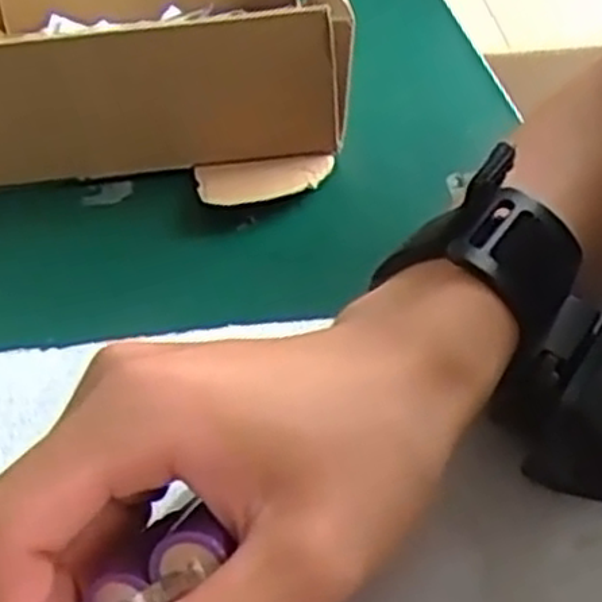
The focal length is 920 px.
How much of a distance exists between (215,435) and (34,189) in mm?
283

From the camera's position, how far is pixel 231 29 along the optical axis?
39.7 cm

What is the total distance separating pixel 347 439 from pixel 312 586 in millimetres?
31

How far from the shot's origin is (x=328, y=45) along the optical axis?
408mm

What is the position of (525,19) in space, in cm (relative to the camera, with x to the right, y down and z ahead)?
(21.8, -27.3, 89.4)

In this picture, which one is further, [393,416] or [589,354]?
[589,354]

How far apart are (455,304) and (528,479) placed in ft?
0.216

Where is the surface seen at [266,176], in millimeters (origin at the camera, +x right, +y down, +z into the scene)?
(-16, -58, 425)

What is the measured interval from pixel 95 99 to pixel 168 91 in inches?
1.30

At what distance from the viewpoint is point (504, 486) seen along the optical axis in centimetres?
27.1

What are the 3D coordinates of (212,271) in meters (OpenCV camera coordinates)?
(-0.039, -0.013, 0.399)

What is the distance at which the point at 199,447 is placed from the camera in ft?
0.608

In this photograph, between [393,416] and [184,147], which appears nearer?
[393,416]

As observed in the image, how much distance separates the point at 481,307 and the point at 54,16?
1.400ft

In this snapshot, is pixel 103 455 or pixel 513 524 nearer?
pixel 103 455

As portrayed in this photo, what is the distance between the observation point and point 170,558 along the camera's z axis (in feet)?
0.629

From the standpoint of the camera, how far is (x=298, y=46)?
40.6 cm

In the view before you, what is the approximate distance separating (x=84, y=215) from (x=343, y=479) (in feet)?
0.870

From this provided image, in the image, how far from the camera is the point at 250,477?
18.9 cm

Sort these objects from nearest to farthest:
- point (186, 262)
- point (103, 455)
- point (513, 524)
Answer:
point (103, 455)
point (513, 524)
point (186, 262)

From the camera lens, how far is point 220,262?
1.313 ft

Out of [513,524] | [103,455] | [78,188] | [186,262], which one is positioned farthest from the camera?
[78,188]

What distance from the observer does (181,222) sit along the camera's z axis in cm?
40.3
